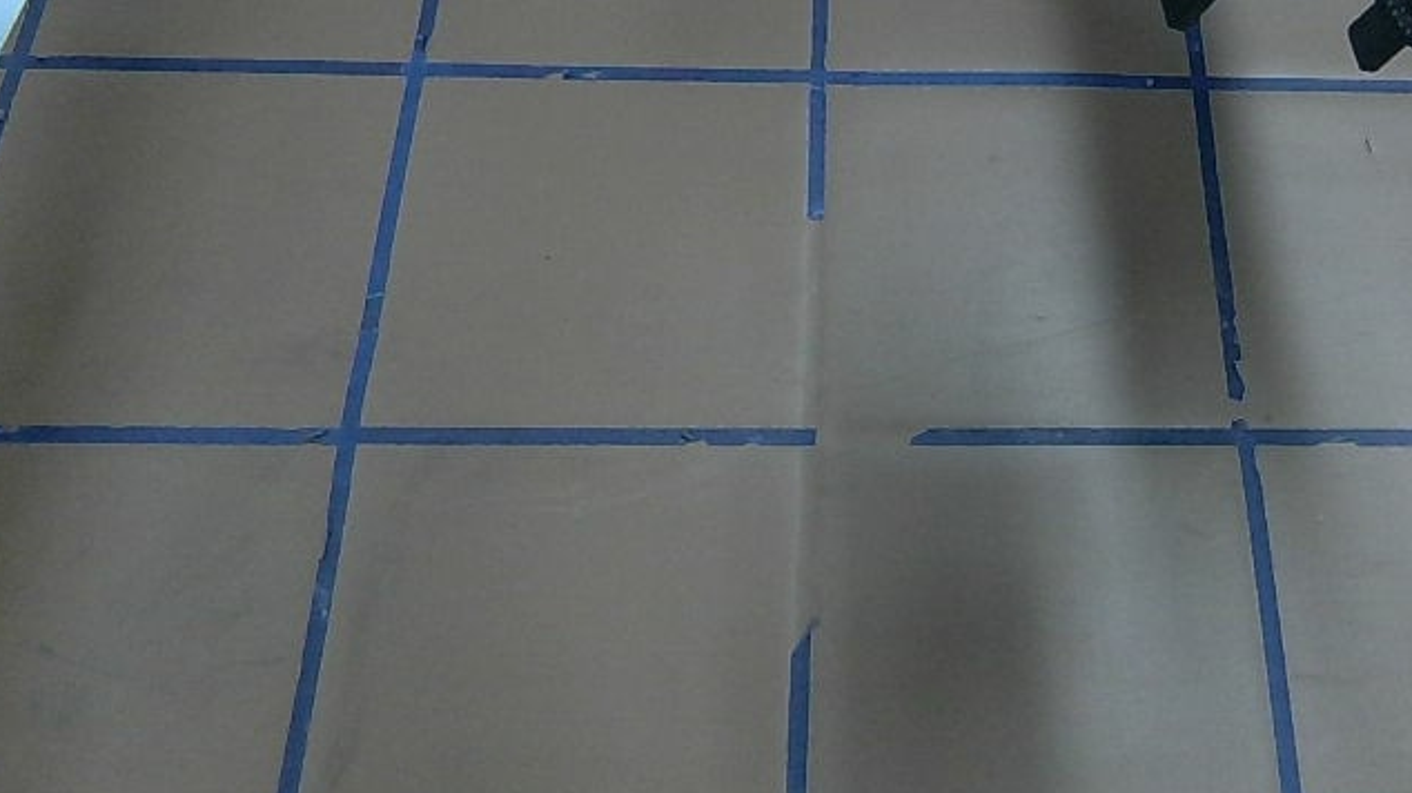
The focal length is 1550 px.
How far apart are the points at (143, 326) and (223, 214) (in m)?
0.077
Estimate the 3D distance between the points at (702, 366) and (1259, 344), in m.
0.318
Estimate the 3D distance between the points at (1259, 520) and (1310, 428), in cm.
6.3
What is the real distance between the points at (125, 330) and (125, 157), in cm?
11.6
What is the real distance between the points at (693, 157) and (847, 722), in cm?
34.6
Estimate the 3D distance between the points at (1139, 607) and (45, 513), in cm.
57.4
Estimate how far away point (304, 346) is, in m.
0.864
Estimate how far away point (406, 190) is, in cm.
91.6
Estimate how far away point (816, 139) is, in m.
0.945
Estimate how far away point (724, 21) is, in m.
0.989
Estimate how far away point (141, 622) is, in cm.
78.8
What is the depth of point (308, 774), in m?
0.752
